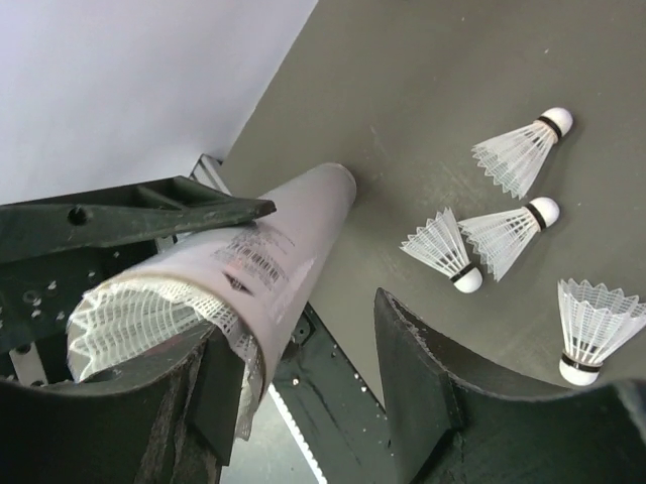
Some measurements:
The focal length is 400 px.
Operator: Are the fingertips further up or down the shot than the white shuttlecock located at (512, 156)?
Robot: down
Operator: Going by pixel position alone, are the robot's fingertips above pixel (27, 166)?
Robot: no
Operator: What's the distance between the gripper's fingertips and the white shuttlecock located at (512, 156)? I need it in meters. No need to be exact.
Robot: about 0.26 m
